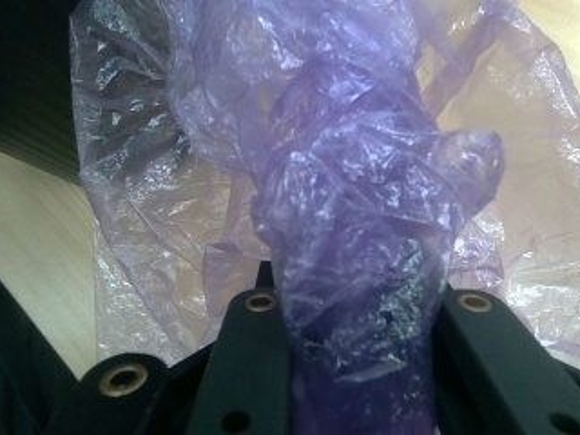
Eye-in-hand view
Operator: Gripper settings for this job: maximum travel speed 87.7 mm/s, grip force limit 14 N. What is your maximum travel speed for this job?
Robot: Your maximum travel speed is 87.7 mm/s.
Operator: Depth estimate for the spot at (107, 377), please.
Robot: 6.2 centimeters
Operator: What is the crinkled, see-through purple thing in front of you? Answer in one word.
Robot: Bag
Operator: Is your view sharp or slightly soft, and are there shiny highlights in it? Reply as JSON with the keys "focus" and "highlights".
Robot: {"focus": "slightly soft", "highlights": true}
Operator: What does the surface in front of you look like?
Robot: It looks like a pale, light-brown wood surface.
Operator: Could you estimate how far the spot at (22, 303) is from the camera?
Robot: 28.9 centimeters
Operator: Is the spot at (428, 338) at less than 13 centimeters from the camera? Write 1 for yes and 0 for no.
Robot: 1
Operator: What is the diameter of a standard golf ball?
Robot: About 43 millimetres
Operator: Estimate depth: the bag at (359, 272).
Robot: 7.4 centimeters
